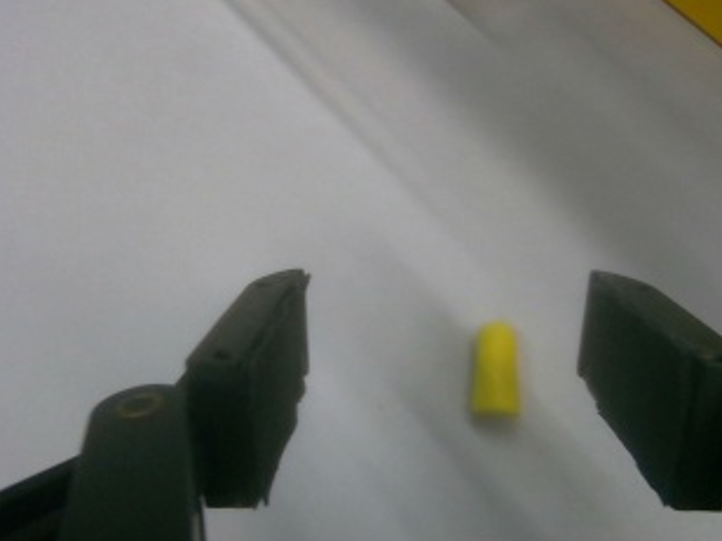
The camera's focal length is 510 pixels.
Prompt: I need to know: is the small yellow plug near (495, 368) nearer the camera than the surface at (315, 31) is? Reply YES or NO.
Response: YES

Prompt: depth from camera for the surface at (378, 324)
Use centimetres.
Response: 14.5cm or so.

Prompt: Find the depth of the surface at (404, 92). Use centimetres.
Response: Roughly 16.8cm.

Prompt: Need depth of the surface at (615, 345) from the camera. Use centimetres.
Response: 8.4cm.

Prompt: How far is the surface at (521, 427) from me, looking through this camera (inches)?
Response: About 5.3in from the camera.

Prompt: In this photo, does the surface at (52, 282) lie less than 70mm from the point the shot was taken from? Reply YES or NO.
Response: NO

